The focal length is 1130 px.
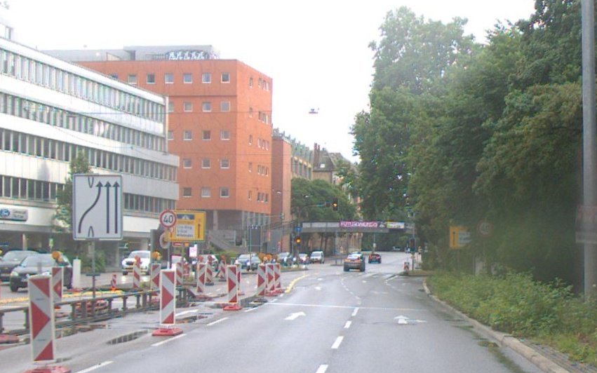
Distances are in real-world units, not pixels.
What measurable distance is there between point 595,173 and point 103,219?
13102mm

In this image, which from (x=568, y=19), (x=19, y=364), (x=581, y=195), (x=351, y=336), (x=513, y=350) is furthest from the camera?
(x=568, y=19)

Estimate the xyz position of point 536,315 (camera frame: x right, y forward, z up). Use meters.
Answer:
(4.72, 22.12, -2.44)

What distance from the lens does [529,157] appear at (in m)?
29.6

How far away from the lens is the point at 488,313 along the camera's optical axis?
2672 centimetres

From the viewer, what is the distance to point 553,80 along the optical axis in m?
36.0

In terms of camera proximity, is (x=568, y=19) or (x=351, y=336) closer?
(x=351, y=336)

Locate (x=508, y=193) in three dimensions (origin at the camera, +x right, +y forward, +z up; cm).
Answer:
(687, 3680, -21)

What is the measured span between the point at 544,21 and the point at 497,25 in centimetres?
1227

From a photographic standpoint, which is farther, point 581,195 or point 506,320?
point 581,195

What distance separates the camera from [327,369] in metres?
16.0

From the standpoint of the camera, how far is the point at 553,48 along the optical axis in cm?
3737

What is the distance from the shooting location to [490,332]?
81.9 ft

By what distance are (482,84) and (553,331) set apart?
26.9 m

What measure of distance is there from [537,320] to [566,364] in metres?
6.57

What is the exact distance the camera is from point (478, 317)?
1162 inches

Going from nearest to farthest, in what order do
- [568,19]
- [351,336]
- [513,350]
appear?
[513,350] → [351,336] → [568,19]

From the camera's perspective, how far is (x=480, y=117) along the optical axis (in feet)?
151

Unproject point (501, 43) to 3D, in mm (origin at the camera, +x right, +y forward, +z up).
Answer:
(8611, 47812, 5792)

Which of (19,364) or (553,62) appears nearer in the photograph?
(19,364)

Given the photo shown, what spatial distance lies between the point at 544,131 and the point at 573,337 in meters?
12.7

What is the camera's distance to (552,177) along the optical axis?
1259 inches

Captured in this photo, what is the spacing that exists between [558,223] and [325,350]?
43.2 feet
